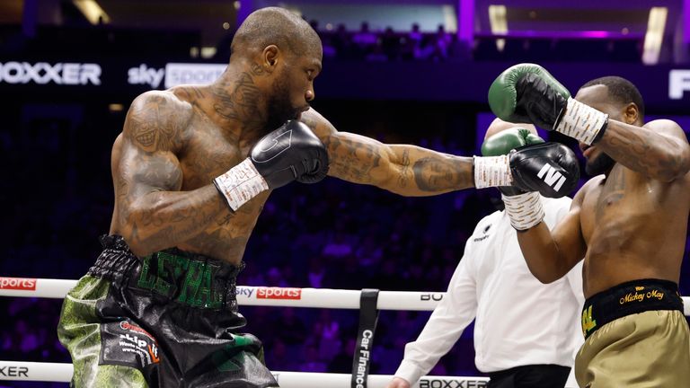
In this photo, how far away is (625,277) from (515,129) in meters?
0.52

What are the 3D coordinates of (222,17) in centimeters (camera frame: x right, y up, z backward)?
(-178, 256, -1184)

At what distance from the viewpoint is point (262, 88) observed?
214 cm

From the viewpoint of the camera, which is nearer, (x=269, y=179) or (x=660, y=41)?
(x=269, y=179)

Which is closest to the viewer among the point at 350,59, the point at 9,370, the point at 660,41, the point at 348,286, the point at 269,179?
the point at 269,179

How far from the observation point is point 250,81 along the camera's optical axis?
7.06 feet

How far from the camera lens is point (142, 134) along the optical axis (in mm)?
1962

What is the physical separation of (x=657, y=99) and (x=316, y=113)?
614 centimetres

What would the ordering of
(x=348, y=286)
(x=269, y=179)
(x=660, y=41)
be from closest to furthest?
(x=269, y=179), (x=348, y=286), (x=660, y=41)

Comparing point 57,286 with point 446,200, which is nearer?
point 57,286

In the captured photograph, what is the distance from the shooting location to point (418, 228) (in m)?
7.90

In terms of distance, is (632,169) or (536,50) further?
(536,50)

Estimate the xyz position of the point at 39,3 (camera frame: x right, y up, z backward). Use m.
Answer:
(-4.06, 2.54, -10.90)

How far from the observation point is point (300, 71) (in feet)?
7.02

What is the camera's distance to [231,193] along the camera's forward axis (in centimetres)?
188

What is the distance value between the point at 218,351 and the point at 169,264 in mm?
249

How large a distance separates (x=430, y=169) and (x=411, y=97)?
5.78 m

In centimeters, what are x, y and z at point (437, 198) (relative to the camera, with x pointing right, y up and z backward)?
(95, -4, -848)

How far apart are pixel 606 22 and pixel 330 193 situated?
571 cm

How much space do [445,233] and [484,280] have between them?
5324 millimetres

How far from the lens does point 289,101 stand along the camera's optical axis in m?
2.15

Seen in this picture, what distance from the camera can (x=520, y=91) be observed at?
219cm

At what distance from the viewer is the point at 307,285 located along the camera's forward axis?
7.08 metres
